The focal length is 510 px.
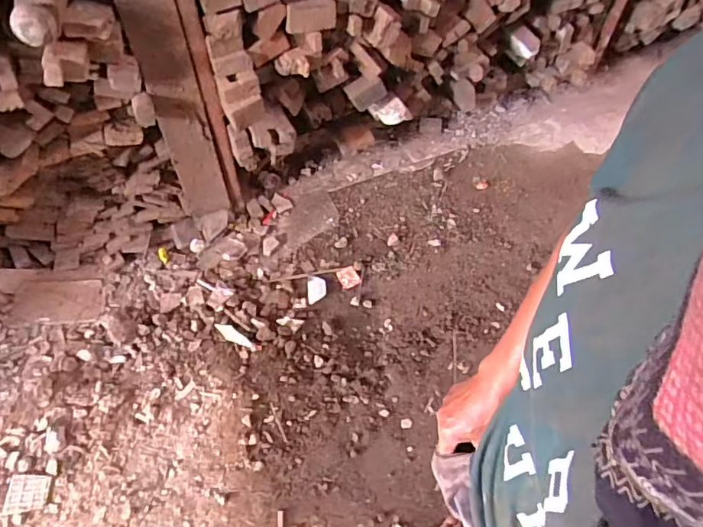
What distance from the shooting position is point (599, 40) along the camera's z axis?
2129 millimetres

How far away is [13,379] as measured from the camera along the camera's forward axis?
62.29 inches

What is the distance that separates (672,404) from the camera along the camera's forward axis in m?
0.124

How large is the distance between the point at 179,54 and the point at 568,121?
5.298 ft

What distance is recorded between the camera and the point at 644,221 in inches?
10.59

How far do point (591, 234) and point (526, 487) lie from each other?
218 millimetres

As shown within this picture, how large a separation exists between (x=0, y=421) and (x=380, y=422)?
1.126 metres

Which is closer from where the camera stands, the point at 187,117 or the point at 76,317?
the point at 187,117

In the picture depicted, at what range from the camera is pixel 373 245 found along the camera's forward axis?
188.4 centimetres

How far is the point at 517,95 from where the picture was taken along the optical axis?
2.238m

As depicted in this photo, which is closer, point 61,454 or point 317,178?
point 61,454

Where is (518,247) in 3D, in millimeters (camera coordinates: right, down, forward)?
(611, -57, 1863)

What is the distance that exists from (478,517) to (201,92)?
1.360 metres

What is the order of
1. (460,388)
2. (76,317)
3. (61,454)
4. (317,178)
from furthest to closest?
(317,178), (76,317), (61,454), (460,388)

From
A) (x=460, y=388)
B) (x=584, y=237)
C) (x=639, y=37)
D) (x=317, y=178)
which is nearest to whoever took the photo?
(x=584, y=237)

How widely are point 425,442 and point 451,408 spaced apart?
85.9cm

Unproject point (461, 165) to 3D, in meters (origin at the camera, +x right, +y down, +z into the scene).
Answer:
(0.452, -0.402, 2.083)

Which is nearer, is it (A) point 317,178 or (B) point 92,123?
(B) point 92,123

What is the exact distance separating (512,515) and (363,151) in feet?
5.876

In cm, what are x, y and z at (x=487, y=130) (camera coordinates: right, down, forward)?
(58.4, -56.7, 217.8)

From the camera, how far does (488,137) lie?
85.07 inches

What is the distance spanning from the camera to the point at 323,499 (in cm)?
138.3

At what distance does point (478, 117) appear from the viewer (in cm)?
220.7
